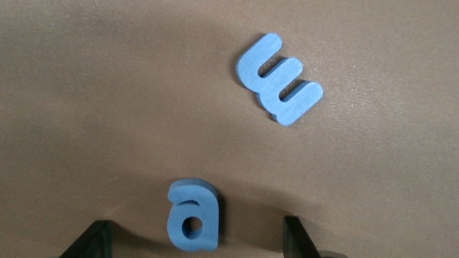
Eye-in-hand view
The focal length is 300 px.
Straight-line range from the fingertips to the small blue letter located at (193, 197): 38 mm.
